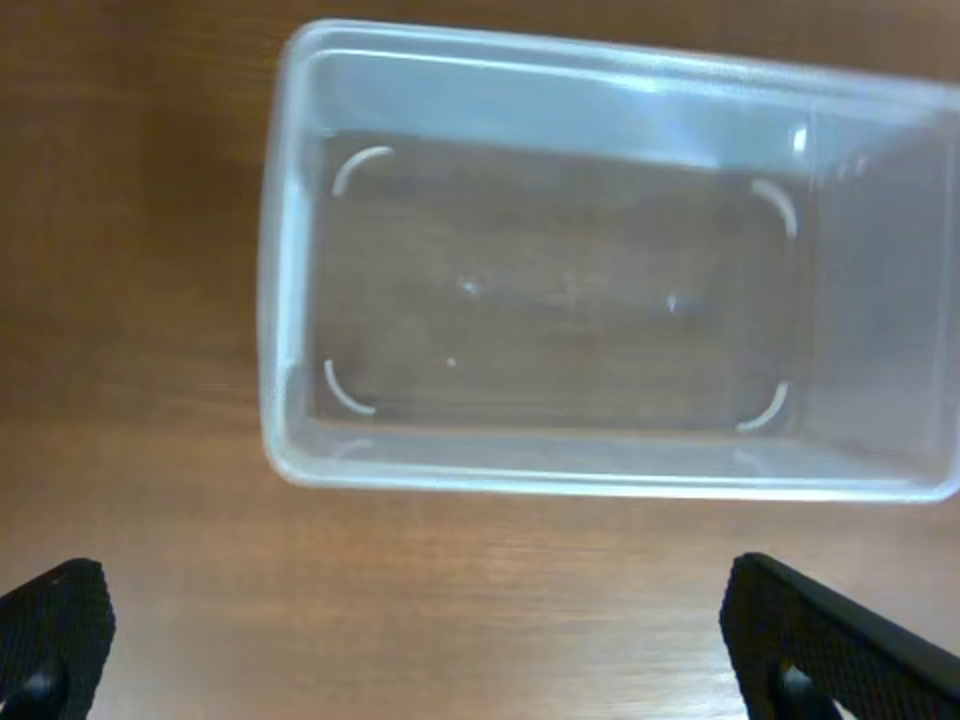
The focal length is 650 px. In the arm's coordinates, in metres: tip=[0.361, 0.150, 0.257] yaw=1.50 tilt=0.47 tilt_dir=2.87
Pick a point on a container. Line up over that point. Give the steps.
Container: pixel (627, 253)
Where the gripper would land: (371, 424)
Offset right in the picture ≈ 0.146 m
Offset up in the picture ≈ 0.100 m
Picture right, in the arm's axes = (cos(yaw), sin(yaw)) = (cos(1.50), sin(1.50)) = (0.071, 0.997)
Picture up, in the arm's axes = (-sin(yaw), cos(yaw)) = (-0.997, 0.071)
Move = offset right × picture right + offset up × picture up = 0.146 × (0.071, 0.997) + 0.100 × (-0.997, 0.071) = (-0.089, 0.153) m
Target = tip + move = (0.361, 0.150) + (-0.089, 0.153) = (0.272, 0.303) m
Distance to move = √((-0.089)² + 0.153²) = 0.177 m
Lined up before the move (within 0.02 m)? 0.177 ≥ 0.02, so no
